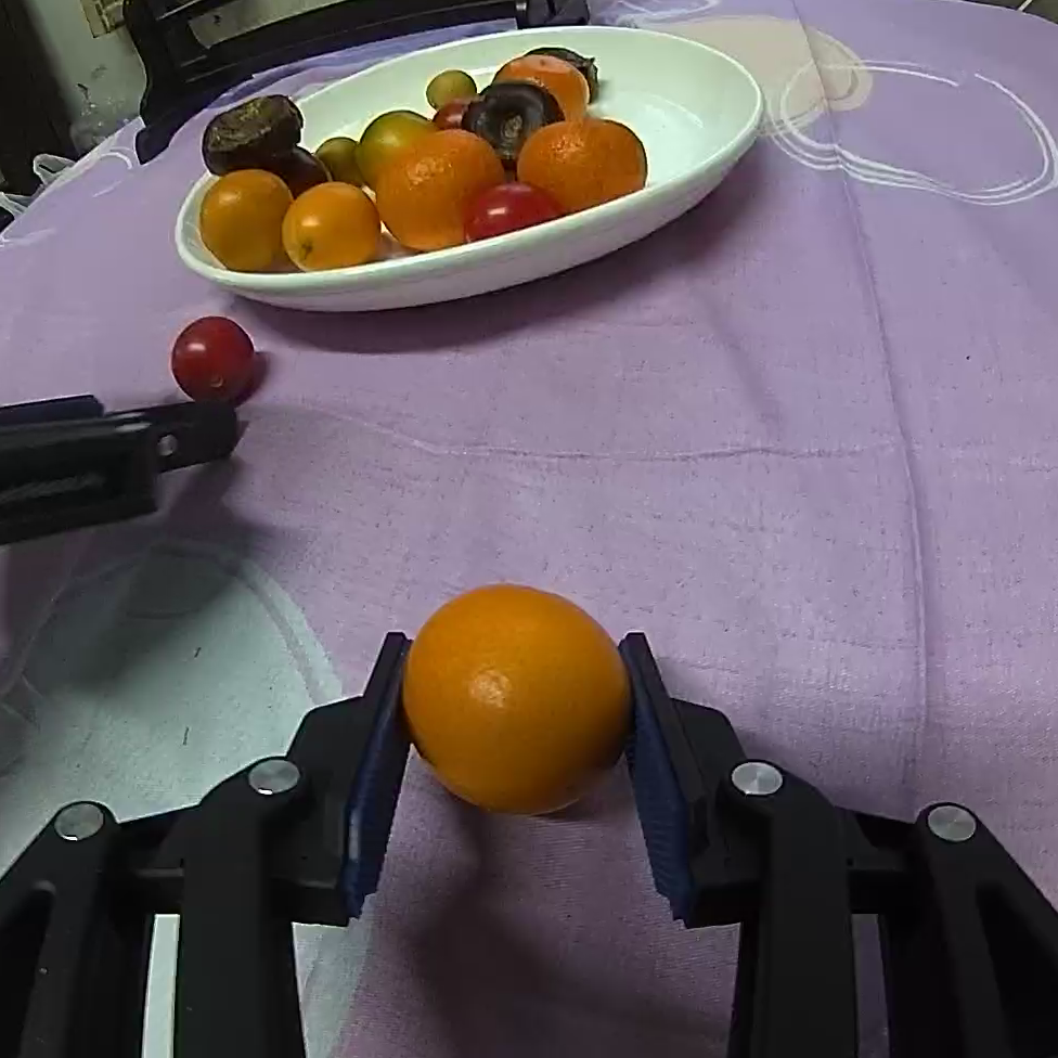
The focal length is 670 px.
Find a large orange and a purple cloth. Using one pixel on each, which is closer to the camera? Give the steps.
Large orange: pixel (516, 685), depth ≈ 9.5 cm
Purple cloth: pixel (968, 455), depth ≈ 14.1 cm
Depths: 9.5 < 14.1
Closer to the camera: large orange
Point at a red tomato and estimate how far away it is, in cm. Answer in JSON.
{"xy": [504, 206], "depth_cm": 19.1}
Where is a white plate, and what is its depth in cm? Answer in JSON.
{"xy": [691, 103], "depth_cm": 25.8}
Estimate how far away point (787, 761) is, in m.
0.114
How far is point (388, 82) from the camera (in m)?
0.328
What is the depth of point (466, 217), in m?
0.201
